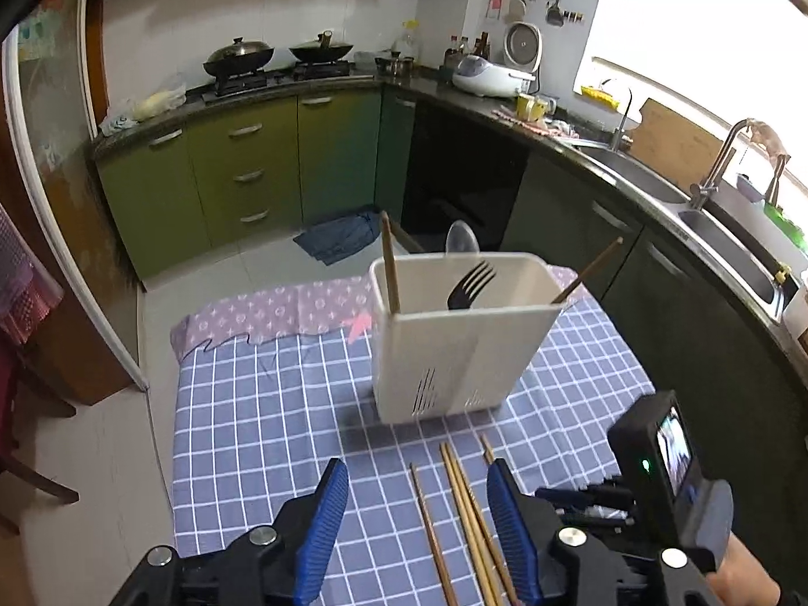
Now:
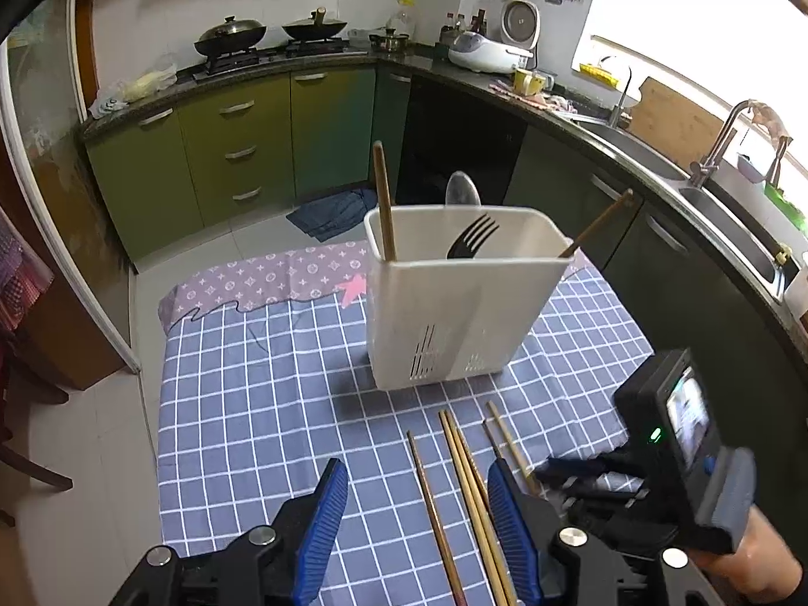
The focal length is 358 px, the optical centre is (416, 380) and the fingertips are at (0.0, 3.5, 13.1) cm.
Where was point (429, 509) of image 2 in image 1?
[429, 535]
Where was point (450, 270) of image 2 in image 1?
[448, 321]
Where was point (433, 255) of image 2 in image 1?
[433, 305]
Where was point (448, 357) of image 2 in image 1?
[448, 394]
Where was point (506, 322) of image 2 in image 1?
[503, 363]
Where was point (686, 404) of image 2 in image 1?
[671, 440]
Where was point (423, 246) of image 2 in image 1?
[425, 291]
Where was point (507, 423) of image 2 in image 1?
[504, 455]
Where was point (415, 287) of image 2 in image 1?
[416, 336]
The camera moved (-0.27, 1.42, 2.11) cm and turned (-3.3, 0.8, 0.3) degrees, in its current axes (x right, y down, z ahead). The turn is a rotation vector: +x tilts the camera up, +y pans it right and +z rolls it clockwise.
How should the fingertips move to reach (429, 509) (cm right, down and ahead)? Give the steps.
Same point in image 1: (429, 535)
Lens distortion: small
Corrected for the turn = (429, 535) rotated by (3.3, -0.8, -0.3) degrees = (424, 511)
Parallax in x = 424 - 429 = -5 px, too small to triangulate
Depth by eye ≈ 28.4 cm
Right of the camera ≈ 1.1 cm
Down from the camera ≈ 10.7 cm
Offset = (right, down, depth) - fingertips = (1.1, 10.7, 28.4) - (0.0, 3.5, 13.1) = (1.1, 7.2, 15.3) cm
Is that point where the fingertips would close? no
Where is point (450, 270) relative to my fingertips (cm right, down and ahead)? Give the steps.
Same point in image 1: (448, 321)
Lens distortion: too large to triangulate
Depth by eye ≈ 21.0 cm
Right of the camera ≈ 2.1 cm
Down from the camera ≈ -6.7 cm
Offset = (right, down, depth) - fingertips = (2.1, -6.7, 21.0) - (0.0, 3.5, 13.1) = (2.1, -10.2, 7.9) cm
Is that point where the fingertips would close? no
